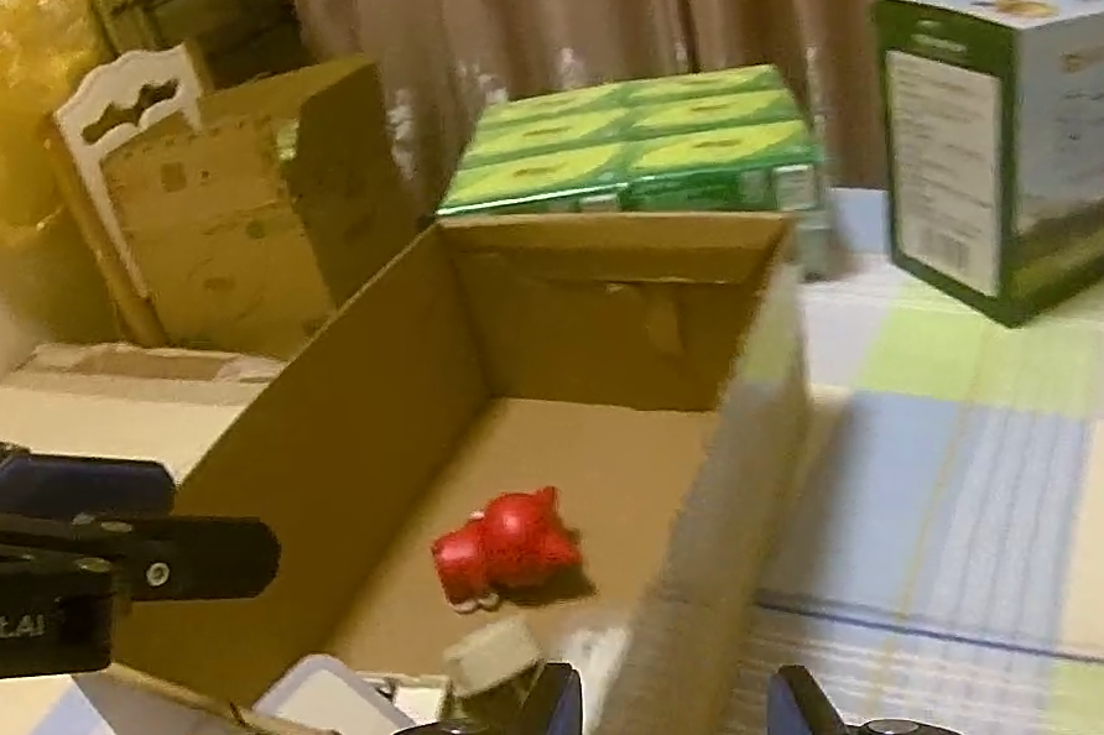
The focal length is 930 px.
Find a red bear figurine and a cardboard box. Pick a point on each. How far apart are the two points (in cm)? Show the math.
Red bear figurine: at (514, 545), depth ~ 43.1 cm
Cardboard box: at (1050, 103), depth ~ 48.8 cm
Difference across the image ~ 39.0 cm
Depth difference = 48.8 - 43.1 = 5.7 cm
Total distance = sqrt(difference across the image**2 + depth difference**2) = sqrt(39.0**2 + 5.7**2) = 39.4 cm
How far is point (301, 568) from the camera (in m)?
0.421
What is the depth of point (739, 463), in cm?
36.0
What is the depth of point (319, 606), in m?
0.438
